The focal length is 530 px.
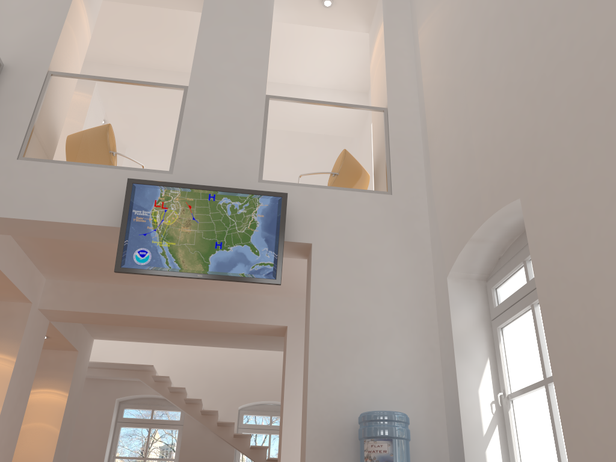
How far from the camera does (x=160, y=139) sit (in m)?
5.19

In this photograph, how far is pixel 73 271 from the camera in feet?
21.7

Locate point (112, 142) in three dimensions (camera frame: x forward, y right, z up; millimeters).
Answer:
(5100, -1866, 843)

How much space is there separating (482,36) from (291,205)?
84.8 inches

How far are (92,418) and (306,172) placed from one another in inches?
286

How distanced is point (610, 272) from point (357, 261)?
8.36 ft

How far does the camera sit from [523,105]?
343 centimetres

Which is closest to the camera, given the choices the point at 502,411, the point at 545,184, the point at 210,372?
the point at 545,184

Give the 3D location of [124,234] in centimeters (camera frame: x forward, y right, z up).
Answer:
(449, -154, -3)

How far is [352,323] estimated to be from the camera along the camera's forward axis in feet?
14.9

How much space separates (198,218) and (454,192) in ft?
7.19

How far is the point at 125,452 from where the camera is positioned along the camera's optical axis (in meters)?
11.5

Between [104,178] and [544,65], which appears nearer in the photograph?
[544,65]

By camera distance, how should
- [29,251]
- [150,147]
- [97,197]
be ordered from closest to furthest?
[97,197] → [150,147] → [29,251]

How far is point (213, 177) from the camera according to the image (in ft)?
16.5

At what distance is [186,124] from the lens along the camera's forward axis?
5280 millimetres

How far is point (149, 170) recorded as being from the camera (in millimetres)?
4995

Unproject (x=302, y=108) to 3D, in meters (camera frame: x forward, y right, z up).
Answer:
(5.59, -0.05, 1.28)

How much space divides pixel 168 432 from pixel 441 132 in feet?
31.8

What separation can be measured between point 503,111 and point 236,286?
13.8 ft

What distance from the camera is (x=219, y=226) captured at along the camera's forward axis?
4.61 m

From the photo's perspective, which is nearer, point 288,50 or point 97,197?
point 97,197

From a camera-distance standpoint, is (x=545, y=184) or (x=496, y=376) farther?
(x=496, y=376)
